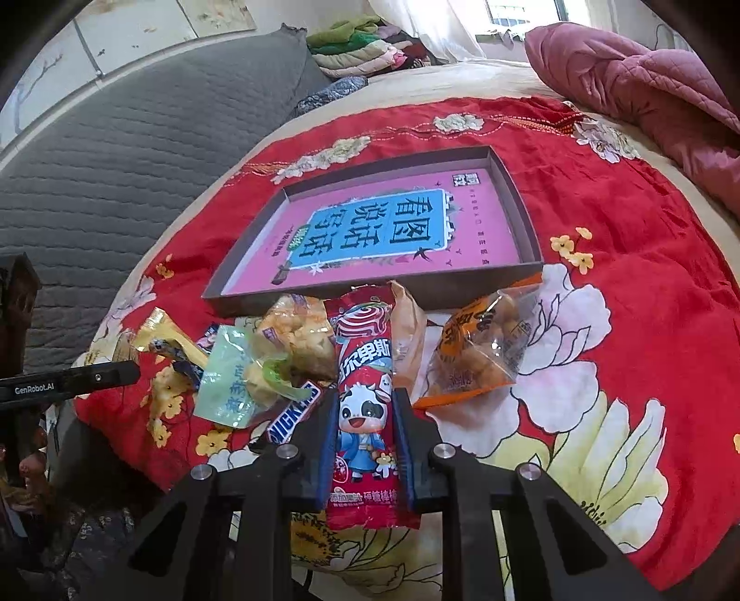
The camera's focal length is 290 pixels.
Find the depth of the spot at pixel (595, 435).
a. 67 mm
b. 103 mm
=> b.
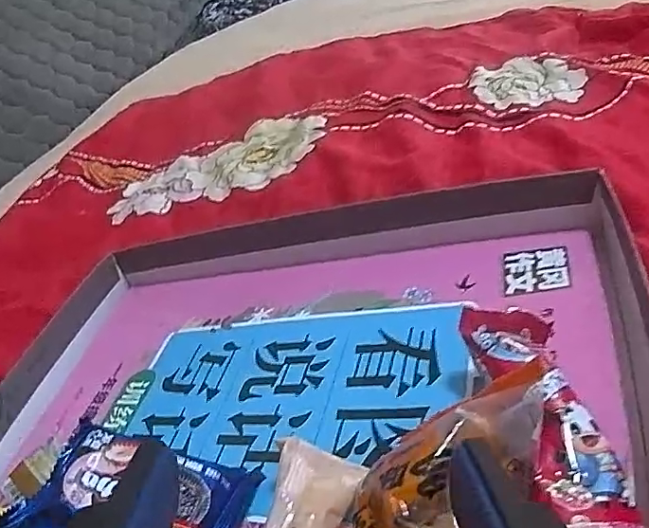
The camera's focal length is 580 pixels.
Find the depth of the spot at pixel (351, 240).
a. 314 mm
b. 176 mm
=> a.
